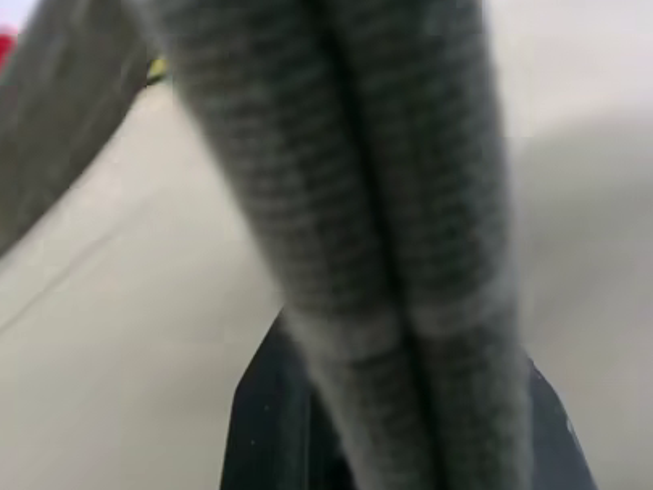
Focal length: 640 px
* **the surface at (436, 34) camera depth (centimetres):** 5.2
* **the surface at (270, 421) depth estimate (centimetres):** 6.6
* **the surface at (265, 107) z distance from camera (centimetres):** 4.9
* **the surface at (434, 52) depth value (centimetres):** 5.2
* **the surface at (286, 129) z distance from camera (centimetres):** 5.0
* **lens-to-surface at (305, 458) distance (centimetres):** 6.2
